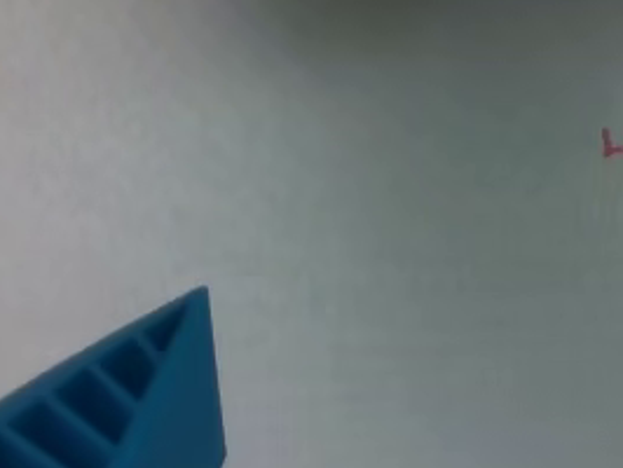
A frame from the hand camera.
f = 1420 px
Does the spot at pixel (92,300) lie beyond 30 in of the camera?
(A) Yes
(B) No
B
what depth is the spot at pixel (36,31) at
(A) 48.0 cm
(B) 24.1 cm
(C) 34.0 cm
C
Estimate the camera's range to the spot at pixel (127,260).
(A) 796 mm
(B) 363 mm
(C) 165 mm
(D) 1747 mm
B
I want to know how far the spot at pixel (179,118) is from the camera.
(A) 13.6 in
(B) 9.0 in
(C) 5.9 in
A
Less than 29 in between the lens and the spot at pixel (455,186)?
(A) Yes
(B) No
A
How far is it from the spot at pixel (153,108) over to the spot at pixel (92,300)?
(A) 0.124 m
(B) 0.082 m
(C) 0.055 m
C
